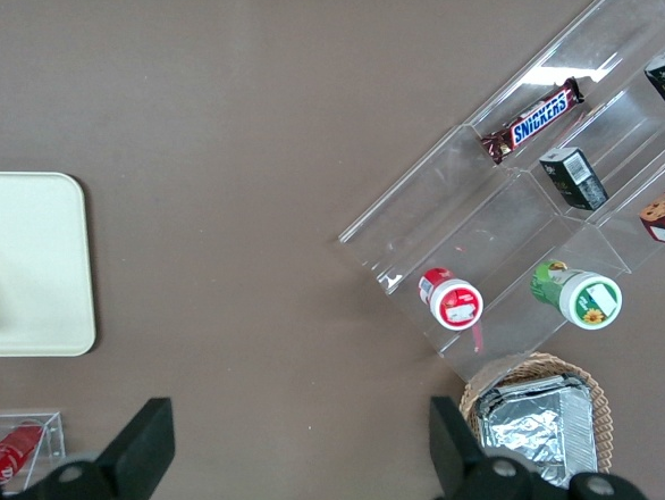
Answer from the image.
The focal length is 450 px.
Input: is the surface at x=456, y=213 closer than 0.5 m to the camera
(1) Yes
(2) No
Output: (2)
Input: Determine whether the surface at x=486, y=384 is located at a distance greater than 0.29 m from the camera.
(1) No
(2) Yes
Output: (2)
Input: What is the distance between the camera and the surface at x=389, y=15?
(1) 0.853 m
(2) 0.375 m
(3) 0.565 m
(4) 0.249 m
Output: (3)
Input: Tell me the distance between the camera and the surface at x=388, y=455.
(1) 0.671 m
(2) 0.384 m
Output: (1)
Input: Does the surface at x=87, y=314 lie beyond 0.3 m of the camera?
(1) No
(2) Yes
Output: (2)
Input: Quick check: how far is the surface at x=389, y=15 from the surface at x=159, y=109?
(1) 0.110 m
(2) 0.316 m
(3) 0.187 m
Output: (2)
